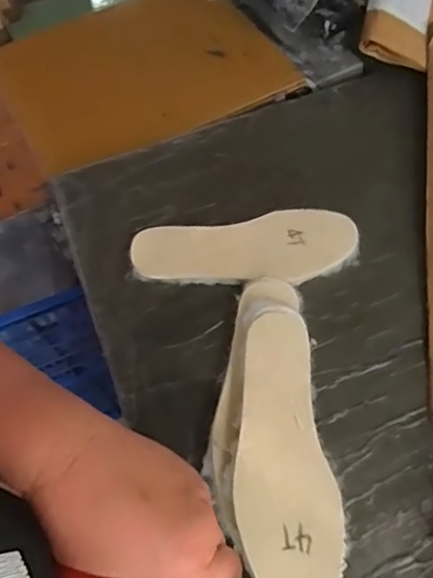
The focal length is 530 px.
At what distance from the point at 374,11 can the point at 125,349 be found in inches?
22.97

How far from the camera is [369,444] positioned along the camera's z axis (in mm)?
526

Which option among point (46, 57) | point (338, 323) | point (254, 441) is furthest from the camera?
point (46, 57)

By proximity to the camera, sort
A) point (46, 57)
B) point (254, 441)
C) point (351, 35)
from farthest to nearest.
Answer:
point (46, 57)
point (351, 35)
point (254, 441)

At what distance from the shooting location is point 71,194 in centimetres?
69.2

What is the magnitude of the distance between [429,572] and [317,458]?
0.138m

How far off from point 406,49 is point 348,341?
17.15 inches

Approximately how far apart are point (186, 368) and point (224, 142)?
30.9 centimetres

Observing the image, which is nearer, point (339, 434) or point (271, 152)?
point (339, 434)

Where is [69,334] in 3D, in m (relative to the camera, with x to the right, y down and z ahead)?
(-0.240, 0.072, 0.905)

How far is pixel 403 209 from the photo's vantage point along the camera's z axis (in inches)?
25.17

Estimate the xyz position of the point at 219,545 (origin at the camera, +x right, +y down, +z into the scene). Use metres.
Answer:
(0.003, 0.137, 0.297)

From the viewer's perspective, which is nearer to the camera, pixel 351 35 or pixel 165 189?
pixel 165 189

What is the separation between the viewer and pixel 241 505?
474 mm

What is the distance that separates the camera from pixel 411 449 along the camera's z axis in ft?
1.712

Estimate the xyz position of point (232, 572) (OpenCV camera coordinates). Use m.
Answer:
(0.010, 0.150, 0.296)

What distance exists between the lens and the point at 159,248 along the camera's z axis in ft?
2.016

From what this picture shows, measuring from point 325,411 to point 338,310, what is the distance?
116 mm

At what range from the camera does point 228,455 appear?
495 millimetres

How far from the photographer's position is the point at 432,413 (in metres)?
0.533

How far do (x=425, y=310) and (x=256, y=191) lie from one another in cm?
24.9

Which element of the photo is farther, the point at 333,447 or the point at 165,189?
the point at 165,189

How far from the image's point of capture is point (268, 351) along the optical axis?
0.537 m
